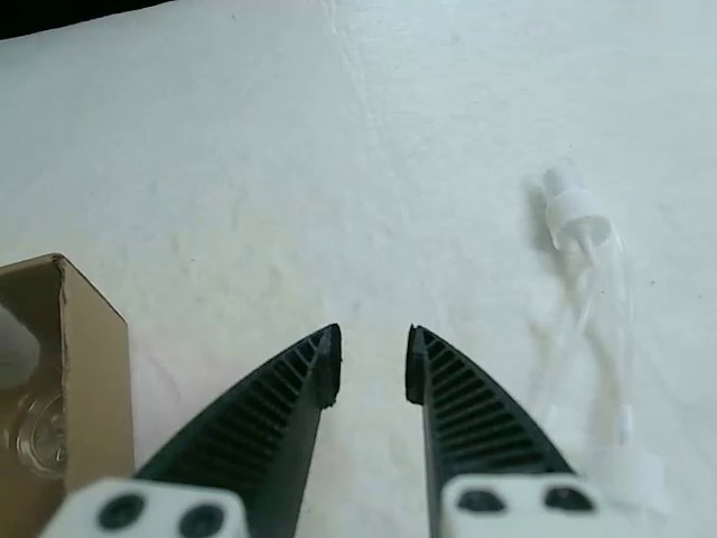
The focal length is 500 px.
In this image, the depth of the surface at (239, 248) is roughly 24.0 cm.
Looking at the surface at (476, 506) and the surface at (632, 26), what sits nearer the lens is the surface at (476, 506).
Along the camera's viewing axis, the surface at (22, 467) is 18.4 cm out.
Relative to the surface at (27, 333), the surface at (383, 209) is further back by 10.3 cm.
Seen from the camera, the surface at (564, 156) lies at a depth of 26.5 cm.
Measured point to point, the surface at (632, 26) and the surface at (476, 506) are 35.2 cm apart.
